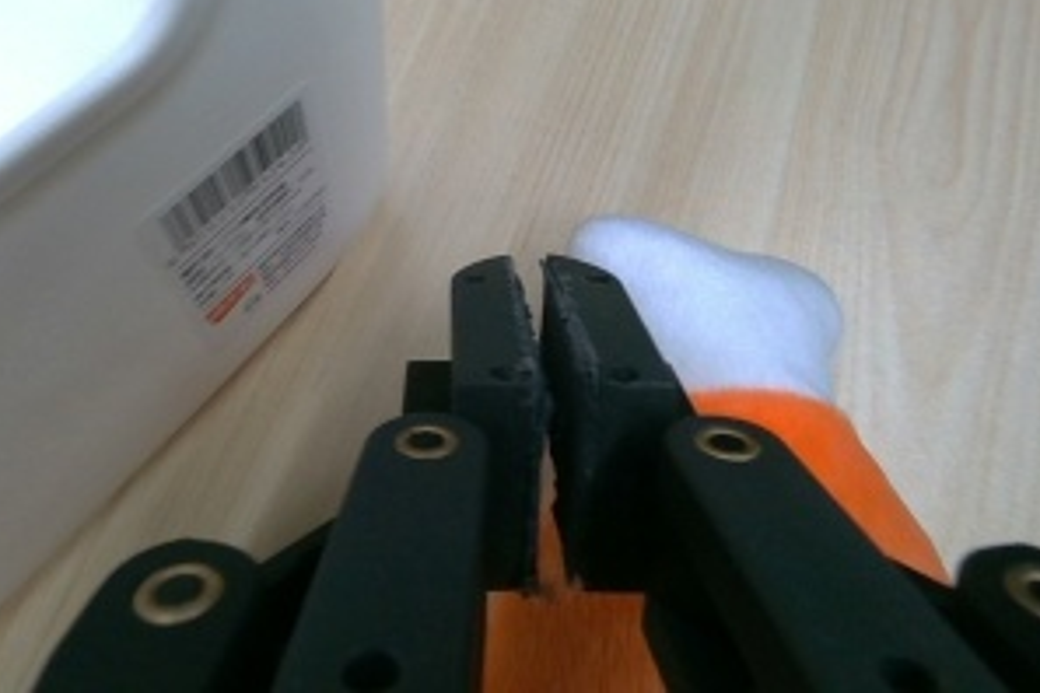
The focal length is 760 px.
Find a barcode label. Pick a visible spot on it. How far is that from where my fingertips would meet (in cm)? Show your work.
Where the fingertips would meet: at (527, 323), depth ≈ 11.4 cm
Barcode label: at (278, 141), depth ≈ 10.2 cm
Forward = object depth - fingertip depth = 10.2 - 11.4 = -1.2 cm
Right of the fingertips ≈ -3.4 cm
Down from the fingertips ≈ -2.5 cm
Total distance = sqrt(forward^2 + right^2 + down^2) = sqrt((-1.2)^2 + (-3.4)^2 + (-2.5)^2) = 4.4 cm
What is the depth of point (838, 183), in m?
0.177
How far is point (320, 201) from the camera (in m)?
0.123
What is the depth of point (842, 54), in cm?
19.6
